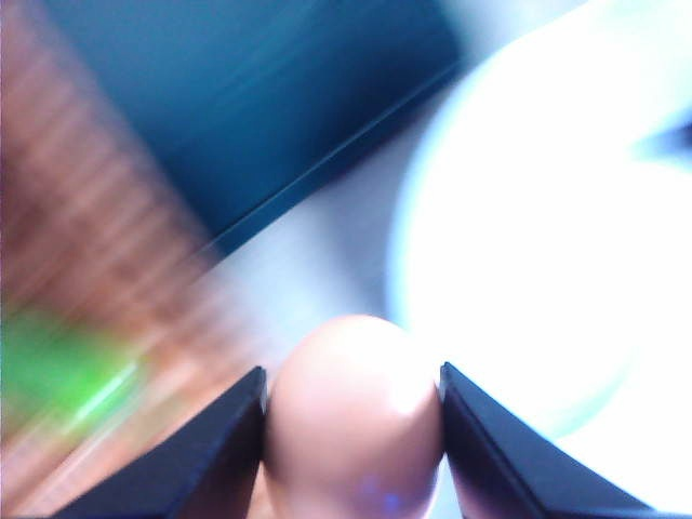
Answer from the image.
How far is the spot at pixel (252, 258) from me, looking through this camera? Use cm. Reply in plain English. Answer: Seen from the camera, the spot at pixel (252, 258) lies at a depth of 25.4 cm.
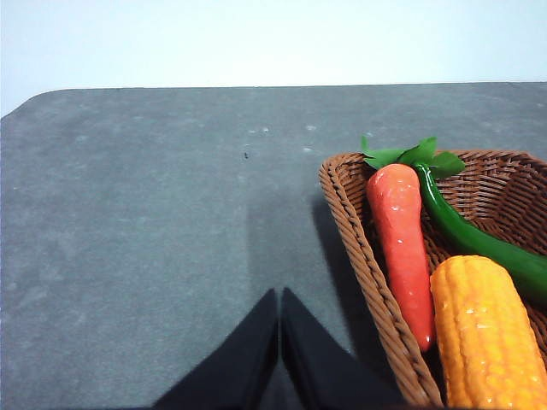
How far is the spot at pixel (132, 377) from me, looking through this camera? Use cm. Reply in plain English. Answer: Seen from the camera, the spot at pixel (132, 377) lies at a depth of 23.0 cm.
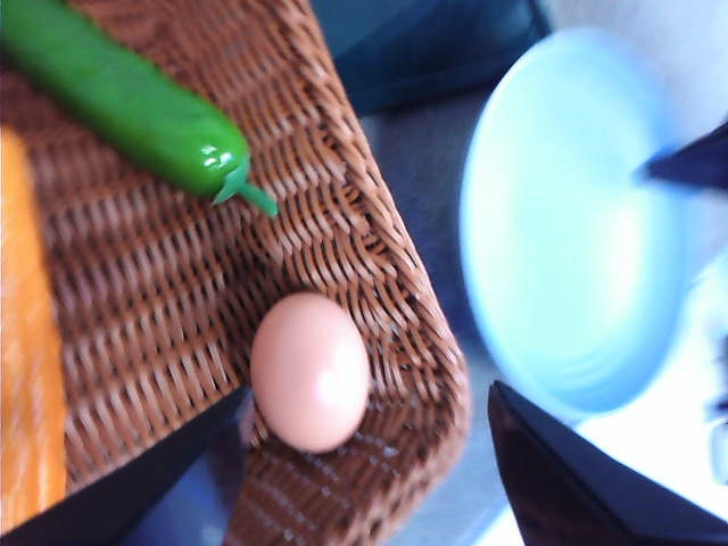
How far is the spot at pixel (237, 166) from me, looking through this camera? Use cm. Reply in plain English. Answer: Seen from the camera, the spot at pixel (237, 166) lies at a depth of 18.6 cm.
